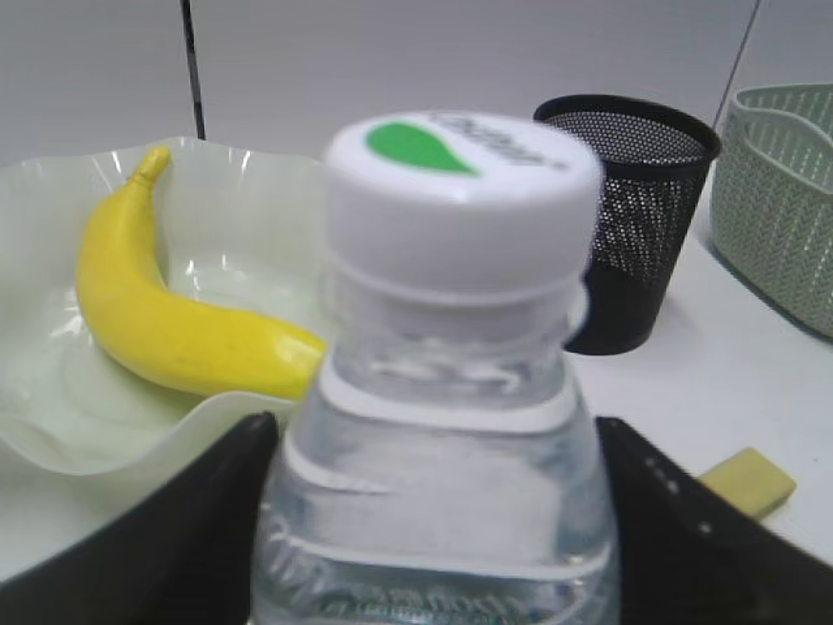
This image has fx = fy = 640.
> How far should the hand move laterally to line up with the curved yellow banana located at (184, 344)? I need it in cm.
left 8.6 centimeters
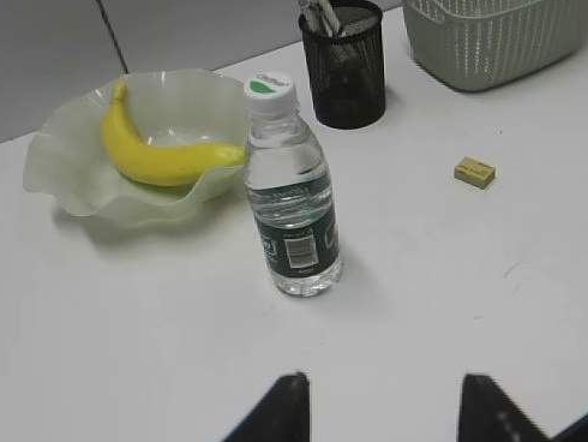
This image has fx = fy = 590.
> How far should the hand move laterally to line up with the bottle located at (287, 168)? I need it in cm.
left 5.5 centimeters
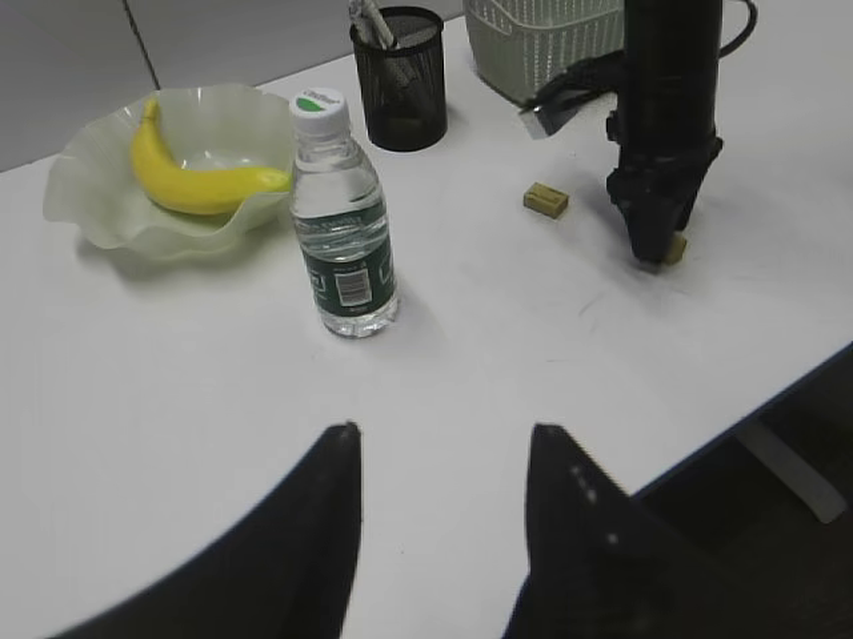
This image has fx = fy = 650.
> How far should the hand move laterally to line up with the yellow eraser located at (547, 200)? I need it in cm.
right 9.0 centimeters
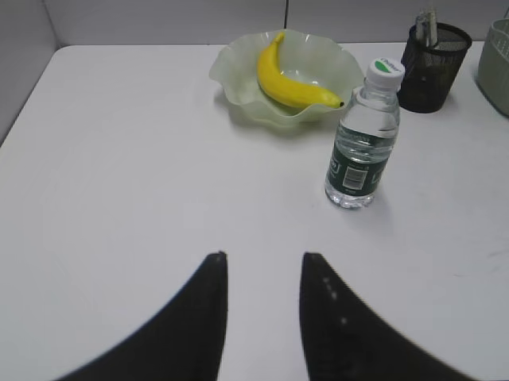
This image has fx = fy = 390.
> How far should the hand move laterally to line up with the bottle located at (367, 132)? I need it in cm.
right 9.9 centimeters
